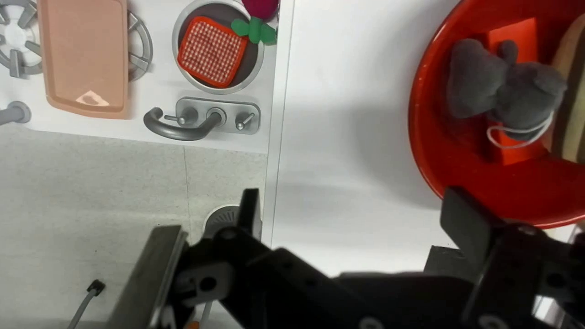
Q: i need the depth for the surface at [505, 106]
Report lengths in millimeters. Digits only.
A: 188
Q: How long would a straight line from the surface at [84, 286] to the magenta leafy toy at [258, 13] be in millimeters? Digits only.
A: 1350
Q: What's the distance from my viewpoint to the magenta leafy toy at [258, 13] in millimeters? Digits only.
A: 571
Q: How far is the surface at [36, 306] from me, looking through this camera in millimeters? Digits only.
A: 1415
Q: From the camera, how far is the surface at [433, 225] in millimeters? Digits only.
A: 275
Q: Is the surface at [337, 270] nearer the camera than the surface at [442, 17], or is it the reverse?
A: surface at [442, 17]
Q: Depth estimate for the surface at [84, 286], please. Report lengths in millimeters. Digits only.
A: 1367
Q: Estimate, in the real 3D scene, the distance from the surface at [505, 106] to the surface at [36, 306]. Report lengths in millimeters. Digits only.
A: 1826
